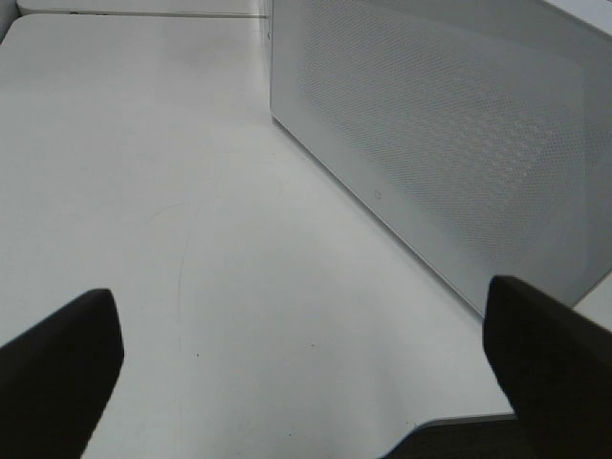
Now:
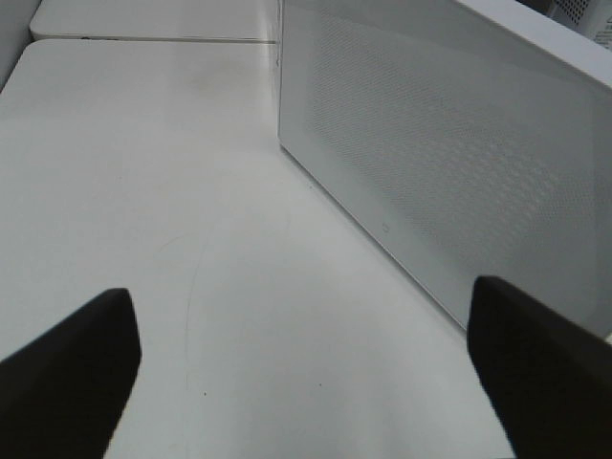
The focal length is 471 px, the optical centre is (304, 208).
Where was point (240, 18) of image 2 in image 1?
out of view
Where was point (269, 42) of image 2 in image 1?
[260, 17]
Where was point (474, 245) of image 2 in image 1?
[470, 209]
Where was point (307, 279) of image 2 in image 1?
[302, 249]
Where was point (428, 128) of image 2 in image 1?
[425, 91]
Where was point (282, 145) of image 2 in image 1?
[274, 117]
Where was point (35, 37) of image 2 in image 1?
[23, 12]
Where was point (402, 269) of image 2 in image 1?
[396, 239]
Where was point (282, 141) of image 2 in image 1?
[274, 113]
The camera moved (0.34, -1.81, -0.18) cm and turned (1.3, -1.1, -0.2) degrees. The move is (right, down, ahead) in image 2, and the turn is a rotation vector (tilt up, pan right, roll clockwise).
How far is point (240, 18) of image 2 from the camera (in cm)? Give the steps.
Match in image 1: out of view, so can't triangulate
Depth by eye: about 75.8 cm
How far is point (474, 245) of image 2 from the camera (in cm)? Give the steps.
Match in image 1: (470, 209)
Lens distortion: small
Without the rotation = (470, 209) rotated by (-1.3, 1.1, 0.2) degrees = (480, 220)
Parallax in y = 220 - 245 = -25 px
Pixels from centre = 220 - 208 = 12 px
Depth = (focal length * move down - pixels from centre * move ahead) / parallax = (471 * (-1.81) - 12 * (-0.18)) / (-25) = (-852.51 - (-2.16)) / (-25) = -850.35 / (-25) = 34.0 cm
